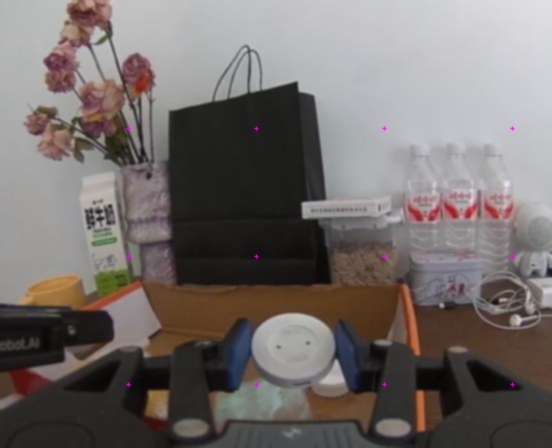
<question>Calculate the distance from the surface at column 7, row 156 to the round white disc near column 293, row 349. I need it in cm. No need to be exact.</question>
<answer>It's about 135cm.</answer>
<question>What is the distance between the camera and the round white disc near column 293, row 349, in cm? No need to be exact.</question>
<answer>Estimated at 12cm.</answer>
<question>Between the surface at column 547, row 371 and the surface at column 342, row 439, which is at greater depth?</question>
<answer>the surface at column 547, row 371</answer>
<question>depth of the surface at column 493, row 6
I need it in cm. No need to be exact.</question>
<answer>Approximately 44cm.</answer>
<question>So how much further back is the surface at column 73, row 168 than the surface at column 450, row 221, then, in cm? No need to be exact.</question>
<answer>The surface at column 73, row 168 is farther by 34cm.</answer>
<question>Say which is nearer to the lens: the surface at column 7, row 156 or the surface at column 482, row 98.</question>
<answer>The surface at column 482, row 98 is the nearer one.</answer>
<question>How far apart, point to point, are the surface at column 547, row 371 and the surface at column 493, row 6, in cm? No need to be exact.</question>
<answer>Around 59cm, point to point.</answer>
